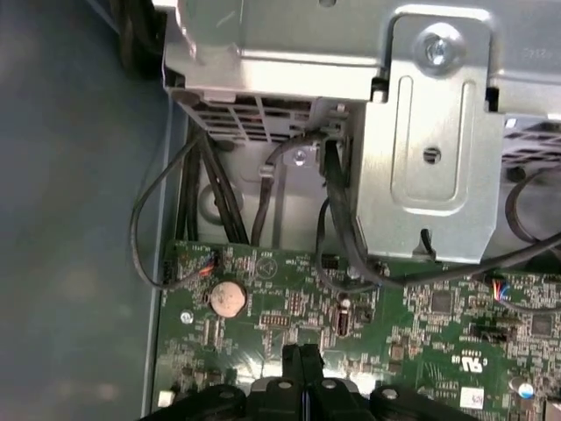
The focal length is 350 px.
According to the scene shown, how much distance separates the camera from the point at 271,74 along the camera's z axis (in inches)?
4.86

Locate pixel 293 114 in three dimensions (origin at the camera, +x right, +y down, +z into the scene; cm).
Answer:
(0.6, -4.3, 14.9)

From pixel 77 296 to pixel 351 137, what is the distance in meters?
0.117

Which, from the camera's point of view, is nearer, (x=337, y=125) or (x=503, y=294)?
(x=337, y=125)

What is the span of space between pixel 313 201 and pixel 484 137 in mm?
110

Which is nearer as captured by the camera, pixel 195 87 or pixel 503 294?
pixel 195 87

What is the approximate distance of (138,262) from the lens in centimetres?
16.5

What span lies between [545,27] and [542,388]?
19.1 cm

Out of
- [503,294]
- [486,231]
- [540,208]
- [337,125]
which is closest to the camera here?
[486,231]

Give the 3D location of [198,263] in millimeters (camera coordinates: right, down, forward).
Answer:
(-47, 29, 203)

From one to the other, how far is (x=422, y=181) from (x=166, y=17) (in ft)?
0.369

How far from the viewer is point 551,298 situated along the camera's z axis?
0.647 ft

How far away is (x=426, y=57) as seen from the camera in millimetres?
120

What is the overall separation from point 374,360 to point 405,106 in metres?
0.147

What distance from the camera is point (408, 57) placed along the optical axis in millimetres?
120

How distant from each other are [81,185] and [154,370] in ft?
0.433

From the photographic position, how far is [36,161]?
94 mm

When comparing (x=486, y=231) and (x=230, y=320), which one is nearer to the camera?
(x=486, y=231)

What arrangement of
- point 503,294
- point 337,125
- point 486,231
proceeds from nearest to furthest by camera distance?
1. point 486,231
2. point 337,125
3. point 503,294

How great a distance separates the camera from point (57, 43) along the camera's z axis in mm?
98

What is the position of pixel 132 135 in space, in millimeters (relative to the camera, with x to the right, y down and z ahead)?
(-65, -35, 155)

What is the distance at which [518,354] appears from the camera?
0.197 meters

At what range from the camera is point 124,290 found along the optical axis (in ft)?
0.529
